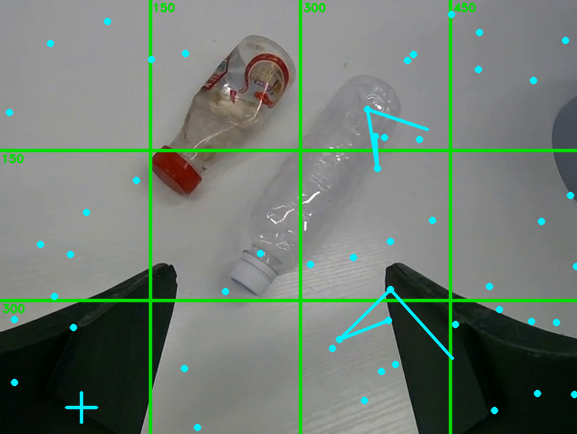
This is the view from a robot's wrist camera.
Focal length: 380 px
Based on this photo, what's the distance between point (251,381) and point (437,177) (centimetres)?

About 26.6 cm

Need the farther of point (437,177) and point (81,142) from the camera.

Point (437,177)

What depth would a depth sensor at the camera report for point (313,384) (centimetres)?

About 29.6 cm

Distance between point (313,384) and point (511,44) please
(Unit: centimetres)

About 47.5 cm

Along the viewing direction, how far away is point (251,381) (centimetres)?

About 28.7 cm

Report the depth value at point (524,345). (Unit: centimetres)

About 6.7 cm

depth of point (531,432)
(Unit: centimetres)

About 6.2 cm

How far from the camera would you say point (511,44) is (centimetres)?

About 47.8 cm

